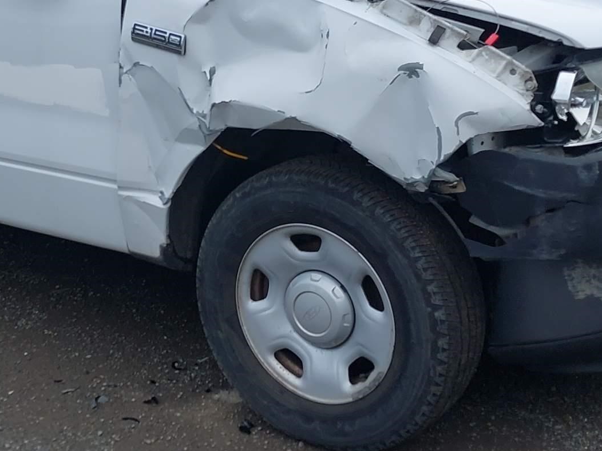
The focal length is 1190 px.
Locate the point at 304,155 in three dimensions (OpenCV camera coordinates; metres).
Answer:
(0.01, -0.21, 3.48)

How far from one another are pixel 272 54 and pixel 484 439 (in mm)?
1323

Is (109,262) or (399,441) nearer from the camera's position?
(399,441)

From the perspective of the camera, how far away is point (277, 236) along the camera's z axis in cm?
344

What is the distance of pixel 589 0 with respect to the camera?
3090 mm

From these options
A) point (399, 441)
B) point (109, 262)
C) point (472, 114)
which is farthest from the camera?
point (109, 262)

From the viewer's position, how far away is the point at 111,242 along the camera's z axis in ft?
12.5

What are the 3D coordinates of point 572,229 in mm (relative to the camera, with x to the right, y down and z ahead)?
(659, 5, 3003)

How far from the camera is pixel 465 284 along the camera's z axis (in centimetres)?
322

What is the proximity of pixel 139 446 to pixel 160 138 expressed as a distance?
3.04ft

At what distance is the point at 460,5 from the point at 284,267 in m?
0.92

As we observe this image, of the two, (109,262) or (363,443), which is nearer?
(363,443)

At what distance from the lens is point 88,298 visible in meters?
4.70

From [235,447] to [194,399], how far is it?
0.34m

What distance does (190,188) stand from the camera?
361 centimetres

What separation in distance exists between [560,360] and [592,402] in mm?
649

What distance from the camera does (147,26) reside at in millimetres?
3474

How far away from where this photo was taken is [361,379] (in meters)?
3.48

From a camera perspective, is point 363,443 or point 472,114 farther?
point 363,443

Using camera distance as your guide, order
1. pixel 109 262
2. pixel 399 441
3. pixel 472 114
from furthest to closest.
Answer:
pixel 109 262 > pixel 399 441 > pixel 472 114

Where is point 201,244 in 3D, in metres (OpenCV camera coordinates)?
(-0.30, 0.06, 3.61)

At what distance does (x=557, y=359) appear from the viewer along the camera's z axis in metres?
3.30

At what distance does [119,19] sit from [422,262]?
3.89 ft
